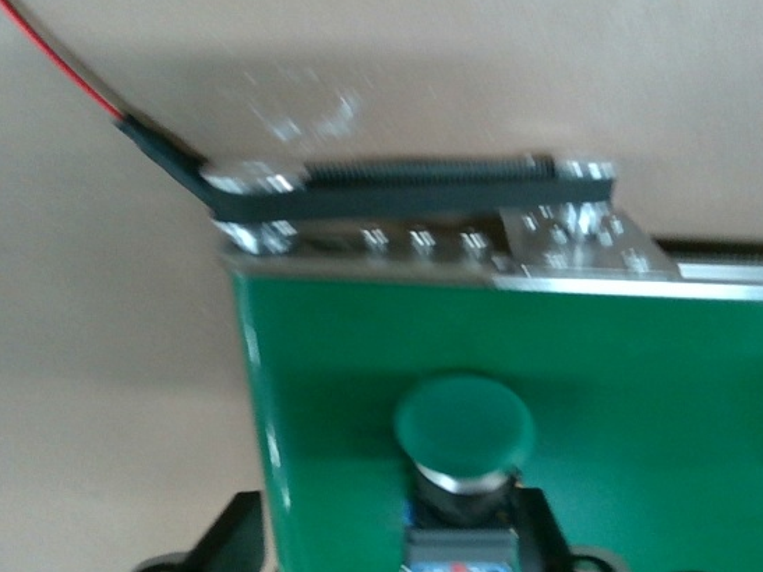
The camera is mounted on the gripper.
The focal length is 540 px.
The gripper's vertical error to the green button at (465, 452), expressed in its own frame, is 18mm up.
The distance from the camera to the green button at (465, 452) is 162mm.
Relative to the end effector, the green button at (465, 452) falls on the right.
